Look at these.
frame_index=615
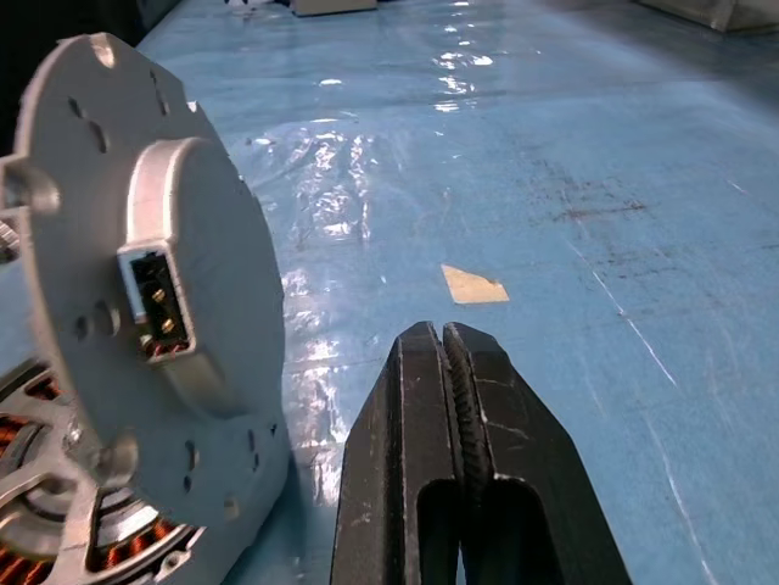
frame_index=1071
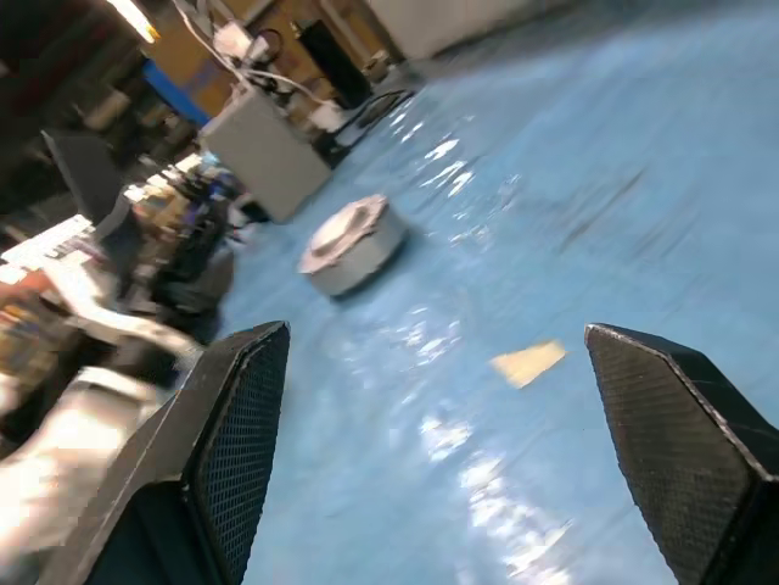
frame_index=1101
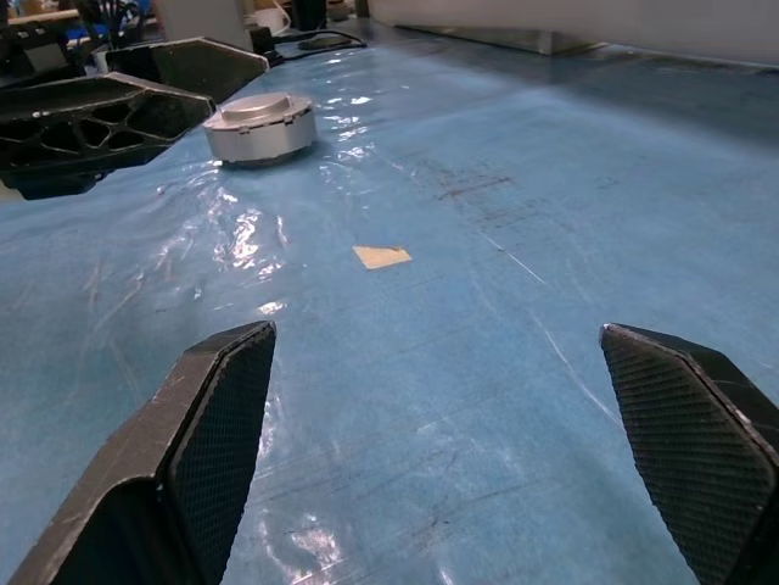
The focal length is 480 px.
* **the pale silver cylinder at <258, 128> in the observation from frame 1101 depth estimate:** 36.1 cm
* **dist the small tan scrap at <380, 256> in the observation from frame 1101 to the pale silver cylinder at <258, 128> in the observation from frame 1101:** 17.6 cm
